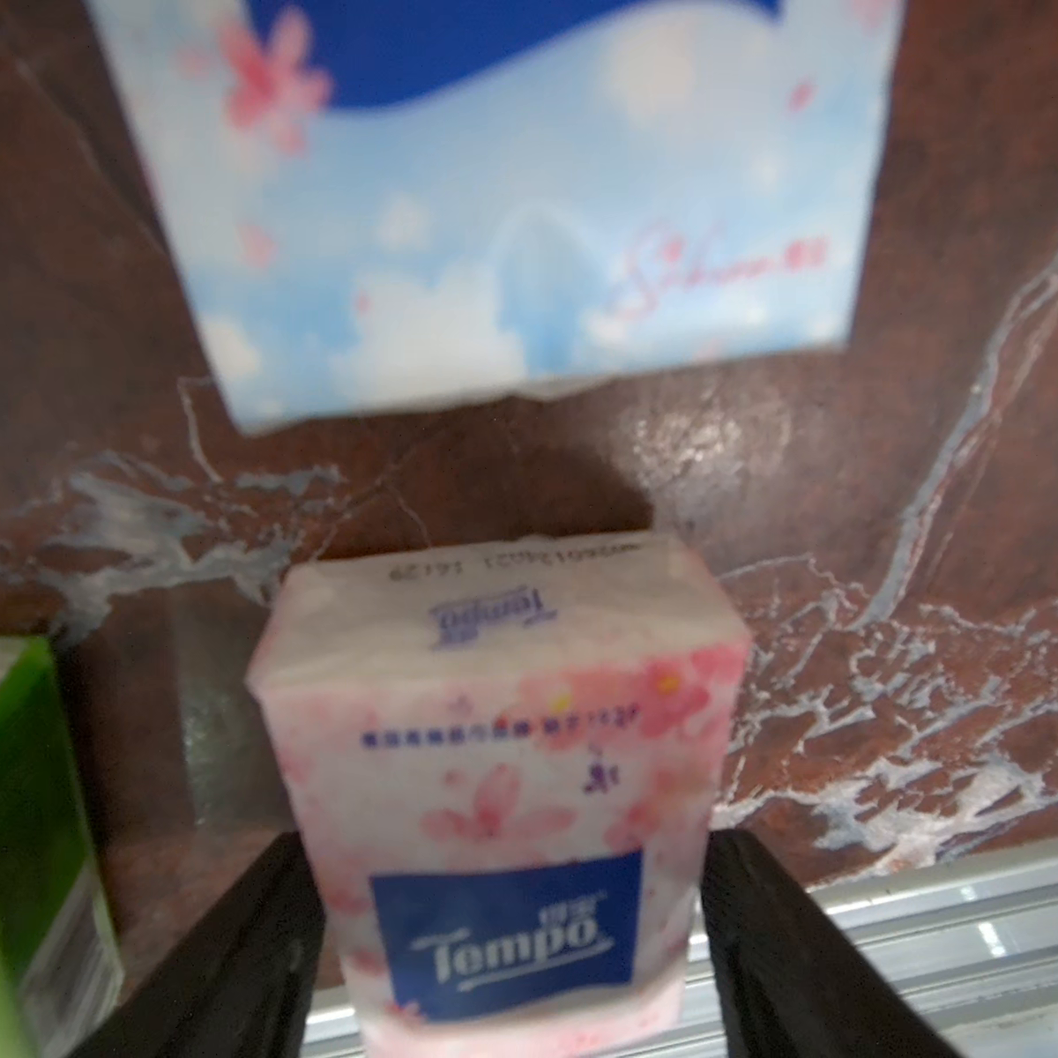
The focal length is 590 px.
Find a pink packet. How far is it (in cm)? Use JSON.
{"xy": [495, 692], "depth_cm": 6.0}
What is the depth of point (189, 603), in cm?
8.2
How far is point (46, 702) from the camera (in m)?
0.078
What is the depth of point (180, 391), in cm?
7.0
